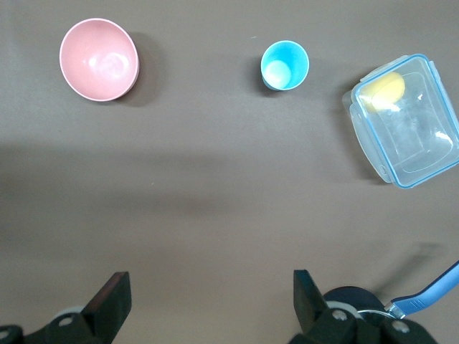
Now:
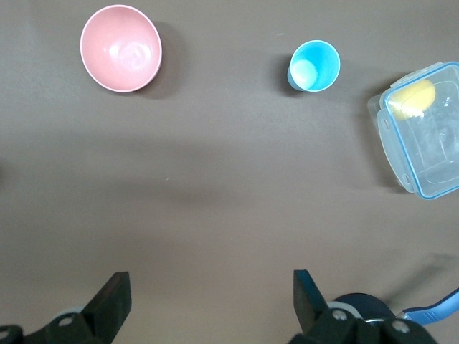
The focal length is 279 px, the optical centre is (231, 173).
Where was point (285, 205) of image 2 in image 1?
[268, 202]
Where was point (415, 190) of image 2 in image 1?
[392, 180]
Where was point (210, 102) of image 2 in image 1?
[189, 107]
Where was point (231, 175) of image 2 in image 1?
[214, 176]
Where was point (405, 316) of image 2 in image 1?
[393, 305]
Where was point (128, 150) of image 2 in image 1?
[112, 157]
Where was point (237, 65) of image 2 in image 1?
[213, 69]
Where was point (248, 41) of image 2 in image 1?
[222, 46]
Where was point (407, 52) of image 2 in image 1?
[376, 47]
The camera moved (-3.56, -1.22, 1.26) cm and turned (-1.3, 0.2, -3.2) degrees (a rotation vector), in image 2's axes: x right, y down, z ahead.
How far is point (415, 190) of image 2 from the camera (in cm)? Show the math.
In image 1: (392, 180)
Lens distortion: small
Corrected for the turn = (392, 180) rotated by (1.3, -0.2, 3.2) degrees = (390, 183)
Shift in x = 390 − 415 = -25 px
Pixels from centre = 390 − 231 = 159 px
Depth = (focal length × move right − pixels from centre × move ahead) / shift = (279 × (-3.56) − 159 × 1.26) / (-25) = (-993.24 − 200.34) / (-25) = -1193.58 / (-25) = 47.7 cm
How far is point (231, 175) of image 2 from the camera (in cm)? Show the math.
In image 1: (214, 176)
Lens distortion: small
Corrected for the turn = (214, 176) rotated by (1.3, -0.2, 3.2) degrees = (213, 169)
Shift in x = 213 − 231 = -18 px
Pixels from centre = 213 − 231 = -18 px
Depth = (focal length × move right − pixels from centre × move ahead) / shift = (279 × (-3.56) − (-18) × 1.26) / (-18) = (-993.24 − (-22.68)) / (-18) = -970.56 / (-18) = 53.9 cm
